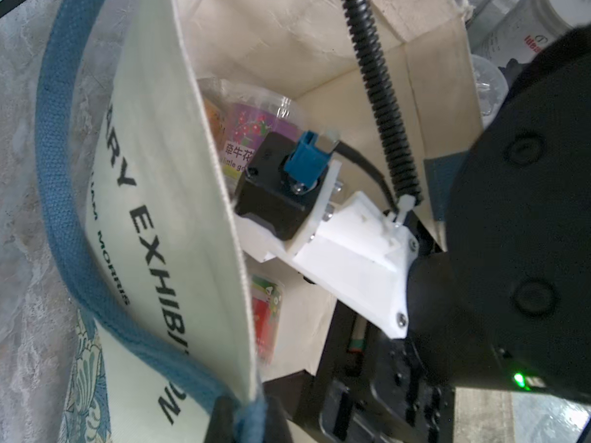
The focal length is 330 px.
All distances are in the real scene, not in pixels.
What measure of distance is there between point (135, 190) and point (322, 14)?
0.197 meters

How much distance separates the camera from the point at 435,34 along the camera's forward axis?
0.749 ft

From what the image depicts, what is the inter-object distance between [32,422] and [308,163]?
309 mm

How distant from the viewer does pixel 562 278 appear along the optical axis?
3.07 inches

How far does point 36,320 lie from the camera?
26.2cm

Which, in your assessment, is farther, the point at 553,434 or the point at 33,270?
the point at 553,434

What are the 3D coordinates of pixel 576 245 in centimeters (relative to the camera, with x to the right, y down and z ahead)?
(5.6, 0.5, 7.7)

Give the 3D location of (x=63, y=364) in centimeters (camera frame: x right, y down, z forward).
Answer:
(-20.3, 11.8, 25.9)

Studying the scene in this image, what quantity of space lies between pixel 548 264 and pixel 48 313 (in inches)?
13.33

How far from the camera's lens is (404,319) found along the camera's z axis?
149mm

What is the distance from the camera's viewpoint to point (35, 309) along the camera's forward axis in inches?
10.36

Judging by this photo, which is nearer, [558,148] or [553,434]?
[558,148]

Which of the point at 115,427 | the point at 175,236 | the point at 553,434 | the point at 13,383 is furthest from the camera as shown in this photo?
the point at 553,434

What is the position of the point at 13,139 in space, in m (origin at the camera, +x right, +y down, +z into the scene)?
(-0.284, -0.078, 0.291)

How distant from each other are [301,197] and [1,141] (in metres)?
0.341

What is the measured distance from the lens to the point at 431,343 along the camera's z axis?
0.488 ft

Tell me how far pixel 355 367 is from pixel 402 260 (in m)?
0.049

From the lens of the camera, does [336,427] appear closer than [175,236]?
No

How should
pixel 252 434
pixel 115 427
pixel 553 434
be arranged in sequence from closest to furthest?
pixel 252 434, pixel 115 427, pixel 553 434

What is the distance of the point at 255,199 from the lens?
138 mm

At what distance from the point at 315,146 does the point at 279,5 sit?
0.148 meters

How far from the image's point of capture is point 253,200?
0.138m

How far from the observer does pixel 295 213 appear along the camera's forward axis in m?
0.135
